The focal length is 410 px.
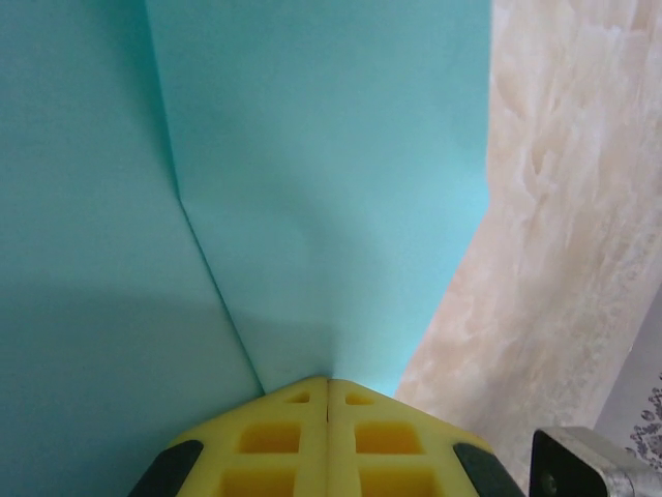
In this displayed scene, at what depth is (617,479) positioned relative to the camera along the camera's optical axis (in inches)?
5.49

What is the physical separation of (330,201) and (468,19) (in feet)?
0.160

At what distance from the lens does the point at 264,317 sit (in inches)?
2.91

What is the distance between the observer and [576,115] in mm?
146

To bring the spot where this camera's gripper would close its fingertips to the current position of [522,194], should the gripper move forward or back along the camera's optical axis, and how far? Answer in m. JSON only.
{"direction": "forward", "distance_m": 0.043}

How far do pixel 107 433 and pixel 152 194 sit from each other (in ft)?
0.126

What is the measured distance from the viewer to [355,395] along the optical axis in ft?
0.269

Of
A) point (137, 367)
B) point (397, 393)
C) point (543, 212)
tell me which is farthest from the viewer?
point (543, 212)

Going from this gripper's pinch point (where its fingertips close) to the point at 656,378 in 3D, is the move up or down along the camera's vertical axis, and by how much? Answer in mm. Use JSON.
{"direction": "down", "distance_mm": 137}

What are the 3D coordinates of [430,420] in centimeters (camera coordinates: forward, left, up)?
(7.1, -1.9, -3.0)

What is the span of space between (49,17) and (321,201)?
0.045 metres

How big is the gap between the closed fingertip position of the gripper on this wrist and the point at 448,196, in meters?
0.056

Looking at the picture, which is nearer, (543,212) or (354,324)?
(354,324)

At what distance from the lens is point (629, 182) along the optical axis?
0.232 m

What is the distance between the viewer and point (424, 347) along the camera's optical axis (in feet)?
0.411

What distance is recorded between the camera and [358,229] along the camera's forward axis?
8.2cm

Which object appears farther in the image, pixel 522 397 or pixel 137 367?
pixel 522 397

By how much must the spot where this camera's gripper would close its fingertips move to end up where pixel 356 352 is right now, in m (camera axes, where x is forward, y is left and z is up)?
(0.002, -0.007, 0.011)

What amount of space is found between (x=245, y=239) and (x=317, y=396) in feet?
0.117

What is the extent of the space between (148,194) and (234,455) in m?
0.040

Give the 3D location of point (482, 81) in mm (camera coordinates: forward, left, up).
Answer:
(92, -36, 39)

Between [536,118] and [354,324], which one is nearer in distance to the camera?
[354,324]

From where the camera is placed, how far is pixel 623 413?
562mm

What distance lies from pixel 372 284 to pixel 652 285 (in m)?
0.524

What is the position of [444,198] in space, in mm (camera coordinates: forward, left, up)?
(98, -29, 13)

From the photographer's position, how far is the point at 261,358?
0.078 meters

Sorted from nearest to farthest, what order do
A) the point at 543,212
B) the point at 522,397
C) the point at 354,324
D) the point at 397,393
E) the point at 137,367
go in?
the point at 137,367, the point at 354,324, the point at 397,393, the point at 543,212, the point at 522,397
